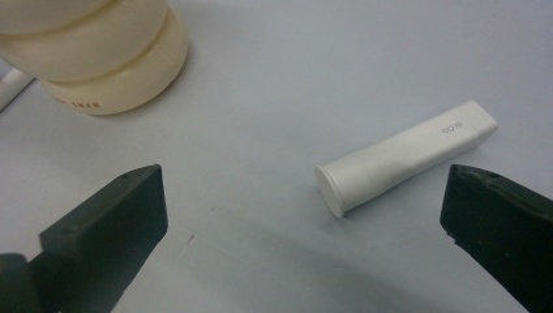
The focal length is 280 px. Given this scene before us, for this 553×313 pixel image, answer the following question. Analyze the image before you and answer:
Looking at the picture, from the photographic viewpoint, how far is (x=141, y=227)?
75mm

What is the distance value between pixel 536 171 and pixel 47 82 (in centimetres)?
27.1

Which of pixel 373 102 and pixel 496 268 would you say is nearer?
pixel 496 268

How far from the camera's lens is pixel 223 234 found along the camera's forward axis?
5.67 inches

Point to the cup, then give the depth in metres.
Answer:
(98, 55), 0.148 metres

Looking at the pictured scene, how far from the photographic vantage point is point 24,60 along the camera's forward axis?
14.6cm

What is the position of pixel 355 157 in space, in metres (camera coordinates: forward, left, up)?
(0.129, -0.036, 0.000)

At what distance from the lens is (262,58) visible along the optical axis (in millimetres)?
201

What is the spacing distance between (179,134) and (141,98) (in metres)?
0.034

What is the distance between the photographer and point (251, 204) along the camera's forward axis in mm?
150

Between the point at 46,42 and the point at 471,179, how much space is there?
186mm

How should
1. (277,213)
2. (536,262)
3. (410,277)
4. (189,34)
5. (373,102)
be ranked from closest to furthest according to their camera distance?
1. (536,262)
2. (410,277)
3. (277,213)
4. (373,102)
5. (189,34)

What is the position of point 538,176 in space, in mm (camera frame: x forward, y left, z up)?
(136, -127, -10)

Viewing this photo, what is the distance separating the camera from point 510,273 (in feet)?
0.222

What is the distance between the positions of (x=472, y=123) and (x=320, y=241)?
0.089 m

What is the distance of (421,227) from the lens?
0.132 metres

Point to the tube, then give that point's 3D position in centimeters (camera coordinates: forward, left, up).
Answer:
[403, 155], at (12.5, -5.7, 0.1)

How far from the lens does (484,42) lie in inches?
7.08

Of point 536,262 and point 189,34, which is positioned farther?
point 189,34
